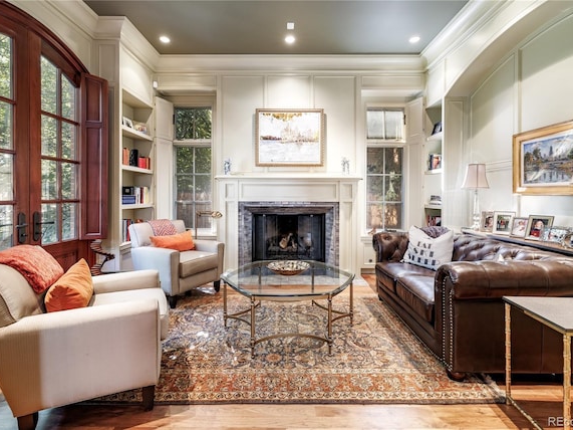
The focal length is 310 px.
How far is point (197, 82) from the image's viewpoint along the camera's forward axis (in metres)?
4.58

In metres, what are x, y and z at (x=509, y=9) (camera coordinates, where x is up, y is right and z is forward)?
(1.94, 2.11, 2.86)

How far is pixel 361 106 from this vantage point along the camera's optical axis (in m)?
4.59

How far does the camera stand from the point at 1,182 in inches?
97.7

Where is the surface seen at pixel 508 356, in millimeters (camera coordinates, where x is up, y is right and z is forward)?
(-808, 1273, 1727)

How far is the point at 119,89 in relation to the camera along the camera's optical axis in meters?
3.67

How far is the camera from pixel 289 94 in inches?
180

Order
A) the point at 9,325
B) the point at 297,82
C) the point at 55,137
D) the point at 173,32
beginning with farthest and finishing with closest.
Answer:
the point at 297,82 → the point at 173,32 → the point at 55,137 → the point at 9,325

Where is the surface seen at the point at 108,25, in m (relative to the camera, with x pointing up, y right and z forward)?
(2.18, -2.05, 3.57)

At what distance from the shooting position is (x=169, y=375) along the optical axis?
2036 mm

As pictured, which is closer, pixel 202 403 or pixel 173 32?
pixel 202 403

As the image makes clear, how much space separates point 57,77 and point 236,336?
304cm

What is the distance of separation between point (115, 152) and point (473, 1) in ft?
14.0

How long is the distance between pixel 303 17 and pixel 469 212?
10.3 ft

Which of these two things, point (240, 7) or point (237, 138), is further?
point (237, 138)

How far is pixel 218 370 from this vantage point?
6.83 ft

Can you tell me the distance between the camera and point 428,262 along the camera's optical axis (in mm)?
2952

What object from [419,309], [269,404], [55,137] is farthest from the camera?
[55,137]

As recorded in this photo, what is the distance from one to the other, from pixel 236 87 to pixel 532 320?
435 cm

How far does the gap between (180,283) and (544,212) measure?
3676 mm

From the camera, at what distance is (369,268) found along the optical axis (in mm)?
4730

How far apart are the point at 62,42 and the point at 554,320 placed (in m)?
4.37

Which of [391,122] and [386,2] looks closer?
[386,2]
